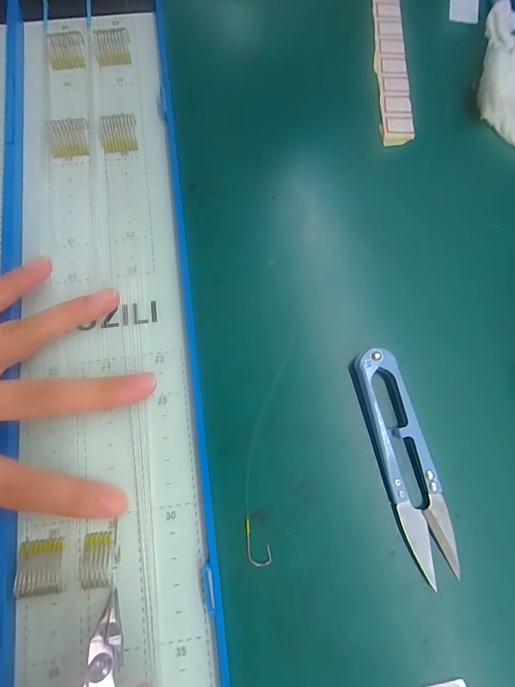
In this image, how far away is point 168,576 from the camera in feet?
0.508

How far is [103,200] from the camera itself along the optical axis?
0.192 metres

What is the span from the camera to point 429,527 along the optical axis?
166mm

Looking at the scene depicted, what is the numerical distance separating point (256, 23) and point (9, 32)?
0.212 m

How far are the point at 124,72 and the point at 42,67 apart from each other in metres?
0.050

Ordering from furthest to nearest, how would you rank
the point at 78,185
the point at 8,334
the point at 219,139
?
the point at 219,139
the point at 78,185
the point at 8,334

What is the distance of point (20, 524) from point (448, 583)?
0.190 metres

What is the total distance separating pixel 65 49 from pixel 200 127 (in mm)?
286

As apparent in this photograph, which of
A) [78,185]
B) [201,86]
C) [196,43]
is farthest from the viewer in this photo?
[201,86]

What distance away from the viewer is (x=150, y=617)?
0.151m

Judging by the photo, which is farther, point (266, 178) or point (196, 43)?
point (266, 178)

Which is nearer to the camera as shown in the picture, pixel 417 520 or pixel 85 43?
pixel 417 520

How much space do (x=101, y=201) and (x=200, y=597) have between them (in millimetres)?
198

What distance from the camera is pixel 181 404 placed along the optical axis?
0.560 feet

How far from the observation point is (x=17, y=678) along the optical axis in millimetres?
142

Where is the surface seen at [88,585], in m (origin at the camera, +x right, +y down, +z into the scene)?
(-0.070, 0.100, 0.149)

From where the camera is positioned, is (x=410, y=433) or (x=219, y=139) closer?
(x=410, y=433)

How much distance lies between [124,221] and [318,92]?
0.389 metres

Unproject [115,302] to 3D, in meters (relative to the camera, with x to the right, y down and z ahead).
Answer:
(-0.068, -0.020, 0.170)

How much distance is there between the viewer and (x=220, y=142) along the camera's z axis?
0.497m

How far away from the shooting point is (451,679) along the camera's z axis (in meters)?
0.156

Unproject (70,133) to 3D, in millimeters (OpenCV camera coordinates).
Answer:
(-106, -119, 197)

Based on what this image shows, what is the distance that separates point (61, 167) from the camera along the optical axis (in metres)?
0.195
